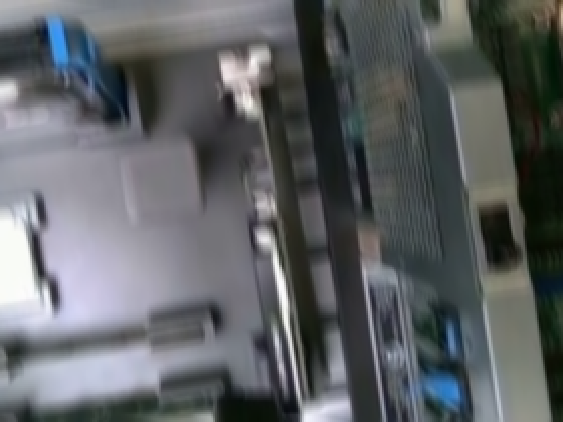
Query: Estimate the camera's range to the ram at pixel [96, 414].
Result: approx. 359 mm
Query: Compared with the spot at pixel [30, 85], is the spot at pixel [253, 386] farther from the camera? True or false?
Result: true
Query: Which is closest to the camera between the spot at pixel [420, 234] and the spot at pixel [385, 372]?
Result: the spot at pixel [420, 234]
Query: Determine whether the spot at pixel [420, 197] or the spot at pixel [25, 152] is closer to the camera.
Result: the spot at pixel [420, 197]
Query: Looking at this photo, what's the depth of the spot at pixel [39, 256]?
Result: approx. 358 mm
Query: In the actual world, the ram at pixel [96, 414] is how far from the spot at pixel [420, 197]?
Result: approx. 217 mm
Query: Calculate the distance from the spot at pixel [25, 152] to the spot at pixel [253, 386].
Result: approx. 184 mm
